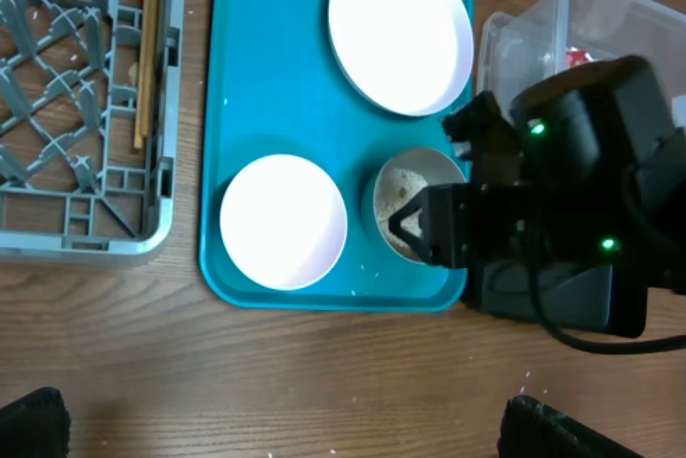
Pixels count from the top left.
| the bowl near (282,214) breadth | 4.7in |
